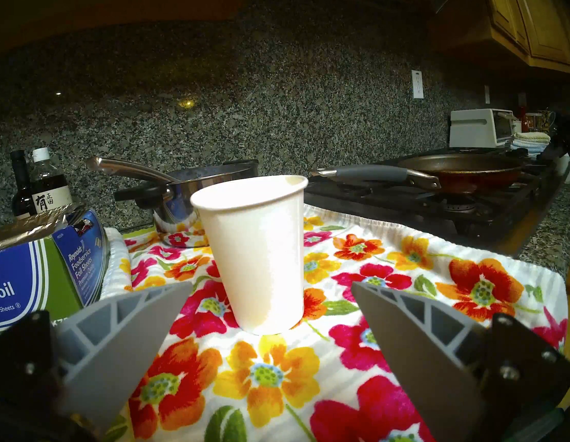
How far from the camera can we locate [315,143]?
75.3cm

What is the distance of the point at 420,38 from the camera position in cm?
90.6

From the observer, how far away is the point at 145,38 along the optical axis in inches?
18.38

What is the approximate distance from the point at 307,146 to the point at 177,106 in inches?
14.84

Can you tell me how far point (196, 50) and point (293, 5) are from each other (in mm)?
324

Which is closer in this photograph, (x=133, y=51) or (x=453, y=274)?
(x=453, y=274)

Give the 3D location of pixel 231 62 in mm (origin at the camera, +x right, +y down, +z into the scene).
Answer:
(-128, -395, 576)

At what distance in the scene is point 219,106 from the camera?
58.6cm

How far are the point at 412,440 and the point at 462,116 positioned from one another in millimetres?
1330

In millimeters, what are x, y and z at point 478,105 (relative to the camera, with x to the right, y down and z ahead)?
(1103, -650, 1257)

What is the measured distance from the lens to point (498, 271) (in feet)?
0.588

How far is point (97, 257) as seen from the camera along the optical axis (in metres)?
0.273

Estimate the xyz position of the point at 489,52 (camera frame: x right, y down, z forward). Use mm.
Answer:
(925, -748, 901)

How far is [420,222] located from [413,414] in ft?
0.878

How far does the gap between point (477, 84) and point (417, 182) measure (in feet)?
4.720

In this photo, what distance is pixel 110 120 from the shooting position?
0.472m

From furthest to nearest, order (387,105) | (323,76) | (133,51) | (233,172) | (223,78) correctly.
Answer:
1. (387,105)
2. (323,76)
3. (223,78)
4. (133,51)
5. (233,172)

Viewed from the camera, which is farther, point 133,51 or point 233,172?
point 133,51

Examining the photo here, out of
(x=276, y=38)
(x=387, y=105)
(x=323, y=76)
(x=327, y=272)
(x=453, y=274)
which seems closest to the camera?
(x=453, y=274)

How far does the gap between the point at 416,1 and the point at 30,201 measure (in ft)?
4.438

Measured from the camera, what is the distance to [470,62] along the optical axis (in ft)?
3.584

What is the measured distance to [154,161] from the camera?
537 millimetres

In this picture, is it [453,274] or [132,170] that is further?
[132,170]
